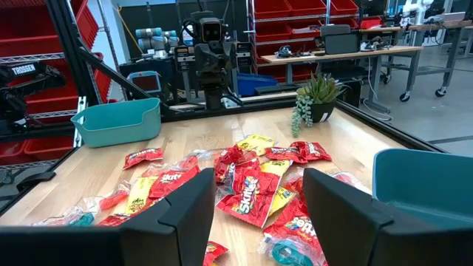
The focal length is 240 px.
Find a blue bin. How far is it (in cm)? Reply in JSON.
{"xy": [423, 179], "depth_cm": 29.4}
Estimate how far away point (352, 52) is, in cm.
244.9
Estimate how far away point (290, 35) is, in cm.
283.1
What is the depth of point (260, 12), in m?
2.810
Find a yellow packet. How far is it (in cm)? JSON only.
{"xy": [142, 185], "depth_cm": 38.9}
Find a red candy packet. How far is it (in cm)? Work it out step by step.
Location: (148, 154)
Edge pixels: (124, 161), (161, 151)
Apparent span = √((161 − 124)² + (161 − 151)²) = 38 px
Real span ≈ 7.7 cm
Depth = focal length × real span ÷ apparent span = 240 × 7.7 ÷ 38 = 48.6 cm
